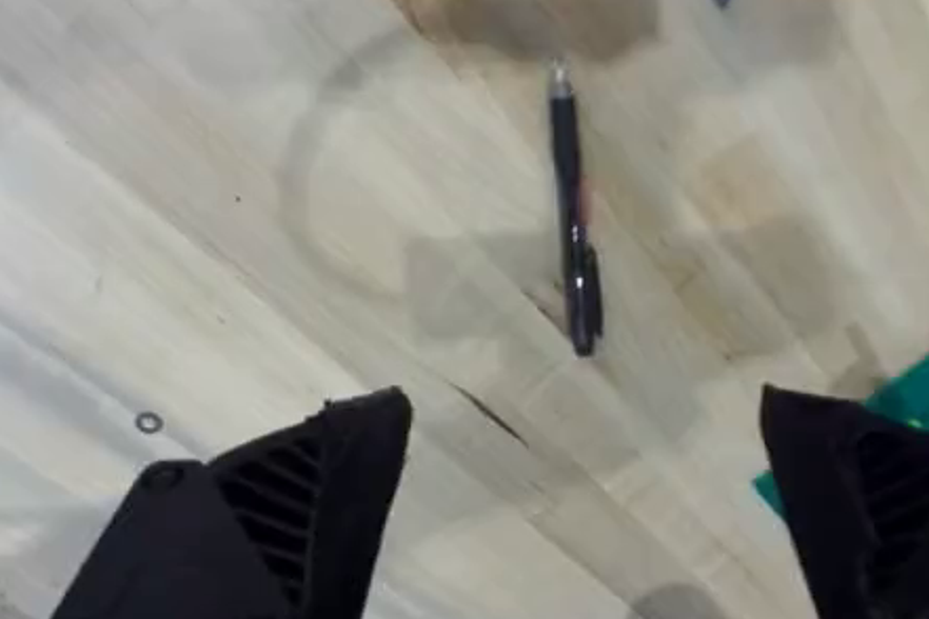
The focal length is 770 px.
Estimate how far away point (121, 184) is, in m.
0.326
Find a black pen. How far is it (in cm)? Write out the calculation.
Position in the image: (571, 211)
Edges: (562, 61), (587, 357)
Apparent span = √((587 − 562)² + (357 − 61)²) = 297 px
True span ≈ 13.9 cm
Depth = focal length × true span ÷ apparent span = 770 × 13.9 ÷ 297 = 36.0 cm
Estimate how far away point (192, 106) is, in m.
0.317
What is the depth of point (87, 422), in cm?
37.0
